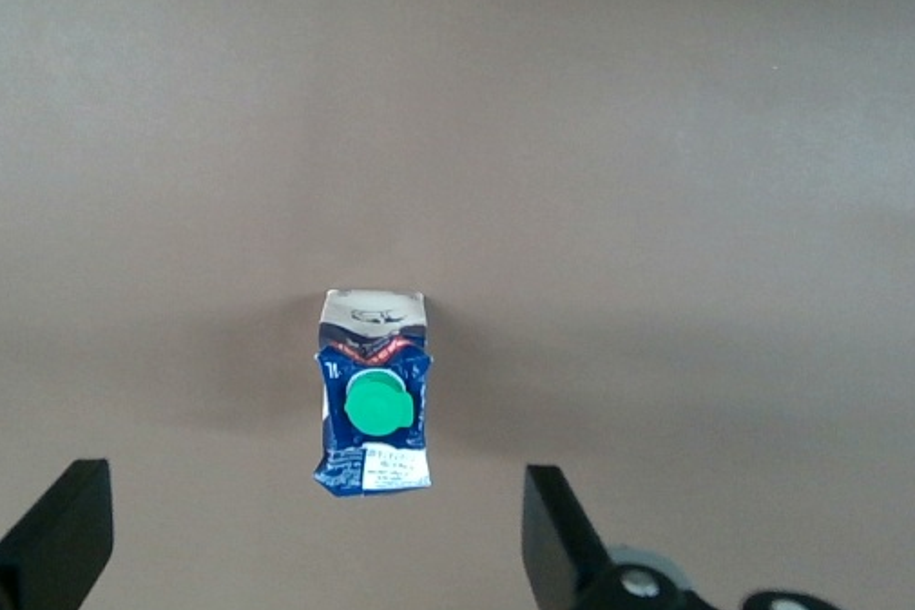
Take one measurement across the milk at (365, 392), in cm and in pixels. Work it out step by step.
Actual span ≈ 5.3 cm
Opposite edges: (325, 392), (424, 392)
Apparent span = 424 - 325 = 99 px
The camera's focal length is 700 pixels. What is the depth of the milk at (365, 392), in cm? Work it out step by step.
Distance = focal length * actual span / apparent span = 700 * 5.3 / 99 = 37.5 cm
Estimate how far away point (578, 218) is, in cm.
54.7
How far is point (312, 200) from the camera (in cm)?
55.0
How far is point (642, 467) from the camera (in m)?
0.563
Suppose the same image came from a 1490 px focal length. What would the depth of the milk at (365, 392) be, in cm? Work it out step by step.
Distance = focal length * actual span / apparent span = 1490 * 5.3 / 99 = 79.8 cm
